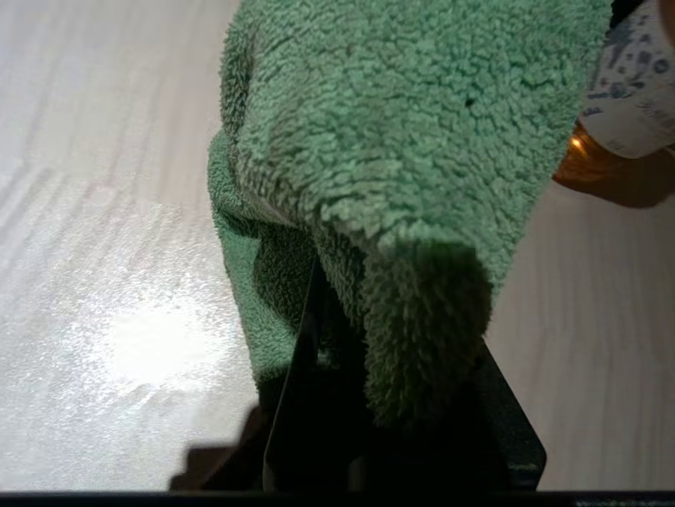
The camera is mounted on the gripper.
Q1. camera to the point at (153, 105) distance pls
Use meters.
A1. 0.213

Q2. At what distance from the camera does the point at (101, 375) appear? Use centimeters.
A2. 17.6

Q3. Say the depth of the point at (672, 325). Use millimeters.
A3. 258

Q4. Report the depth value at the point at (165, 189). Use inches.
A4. 8.0

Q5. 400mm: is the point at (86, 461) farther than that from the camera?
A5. No

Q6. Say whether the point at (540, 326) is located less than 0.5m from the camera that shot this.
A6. Yes

